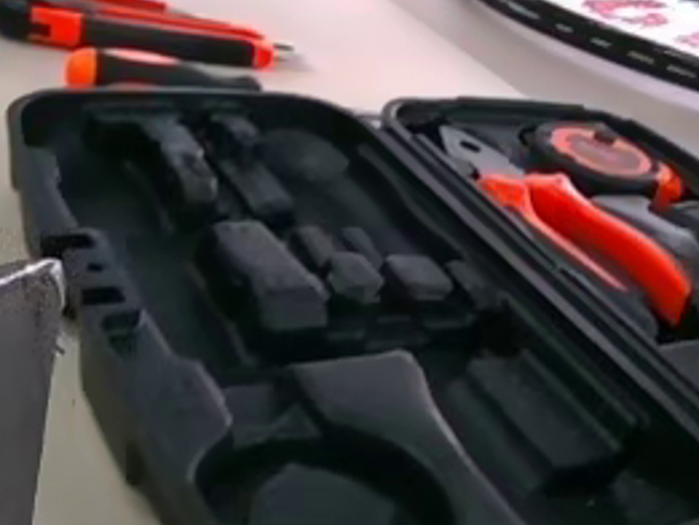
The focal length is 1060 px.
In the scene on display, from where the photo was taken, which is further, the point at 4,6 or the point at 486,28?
the point at 486,28

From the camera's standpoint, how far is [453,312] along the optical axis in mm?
324

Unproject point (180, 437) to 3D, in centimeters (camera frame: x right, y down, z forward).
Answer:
(-3.8, 3.9, 23.7)

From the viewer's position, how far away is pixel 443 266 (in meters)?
0.346

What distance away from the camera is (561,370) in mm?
302

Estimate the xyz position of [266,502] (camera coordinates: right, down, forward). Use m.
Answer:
(-0.019, 0.055, 0.244)

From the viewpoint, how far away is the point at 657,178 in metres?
0.424

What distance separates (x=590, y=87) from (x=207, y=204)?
12.82 inches

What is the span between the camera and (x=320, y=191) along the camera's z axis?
1.231ft

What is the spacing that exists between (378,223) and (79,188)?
3.98 inches

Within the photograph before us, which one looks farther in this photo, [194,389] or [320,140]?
[320,140]

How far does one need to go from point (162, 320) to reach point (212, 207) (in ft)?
0.196

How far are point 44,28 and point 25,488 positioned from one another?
1.355ft

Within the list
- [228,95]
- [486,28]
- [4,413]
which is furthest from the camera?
[486,28]

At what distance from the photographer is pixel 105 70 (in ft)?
1.440

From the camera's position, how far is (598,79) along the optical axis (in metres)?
0.619

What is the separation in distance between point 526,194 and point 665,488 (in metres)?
0.134

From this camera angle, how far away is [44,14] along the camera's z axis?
0.465m

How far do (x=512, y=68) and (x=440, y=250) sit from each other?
0.911 ft

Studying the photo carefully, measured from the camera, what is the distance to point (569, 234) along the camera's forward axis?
376 millimetres

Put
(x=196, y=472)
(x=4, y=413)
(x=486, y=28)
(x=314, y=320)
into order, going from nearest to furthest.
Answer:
(x=4, y=413) < (x=196, y=472) < (x=314, y=320) < (x=486, y=28)

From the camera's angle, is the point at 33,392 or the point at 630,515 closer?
the point at 33,392

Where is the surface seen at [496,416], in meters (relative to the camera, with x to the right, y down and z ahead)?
(0.040, 0.041, 0.289)
